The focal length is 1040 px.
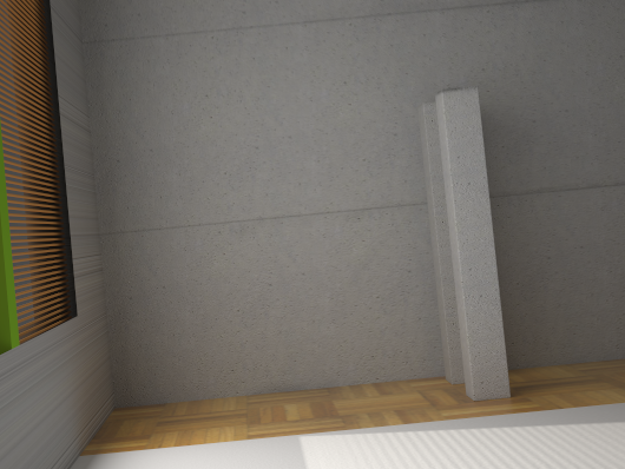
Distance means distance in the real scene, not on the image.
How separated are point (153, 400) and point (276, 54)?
7.57 ft

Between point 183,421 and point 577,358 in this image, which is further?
point 577,358

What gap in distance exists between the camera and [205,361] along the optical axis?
6.55 meters

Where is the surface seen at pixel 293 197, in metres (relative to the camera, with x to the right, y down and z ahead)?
(-0.12, -0.24, 6.58)

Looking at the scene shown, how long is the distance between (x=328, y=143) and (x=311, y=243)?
25.3 inches

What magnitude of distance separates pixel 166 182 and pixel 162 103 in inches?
19.8

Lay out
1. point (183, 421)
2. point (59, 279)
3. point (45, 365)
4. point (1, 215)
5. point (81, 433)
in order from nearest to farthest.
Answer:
point (1, 215) → point (45, 365) → point (81, 433) → point (183, 421) → point (59, 279)

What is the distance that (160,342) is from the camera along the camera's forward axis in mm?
6530

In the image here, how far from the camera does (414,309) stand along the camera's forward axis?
663cm

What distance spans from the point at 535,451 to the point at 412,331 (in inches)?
88.2

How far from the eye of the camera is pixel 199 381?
6546 millimetres

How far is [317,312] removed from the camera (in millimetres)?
6591

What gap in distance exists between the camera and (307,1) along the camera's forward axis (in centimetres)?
658

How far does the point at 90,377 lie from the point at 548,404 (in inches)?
95.3

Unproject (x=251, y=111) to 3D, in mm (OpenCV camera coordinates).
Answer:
(-385, -780, 6560)

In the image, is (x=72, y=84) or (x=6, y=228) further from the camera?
(x=72, y=84)

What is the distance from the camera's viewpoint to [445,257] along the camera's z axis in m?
6.28

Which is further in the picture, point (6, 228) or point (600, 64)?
point (600, 64)

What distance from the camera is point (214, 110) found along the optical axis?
654 centimetres

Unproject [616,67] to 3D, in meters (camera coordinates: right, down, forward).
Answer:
(1.93, -1.06, 6.71)

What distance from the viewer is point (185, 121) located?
6.53 m

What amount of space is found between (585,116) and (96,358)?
11.1ft

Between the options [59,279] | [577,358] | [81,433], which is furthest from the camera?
[577,358]
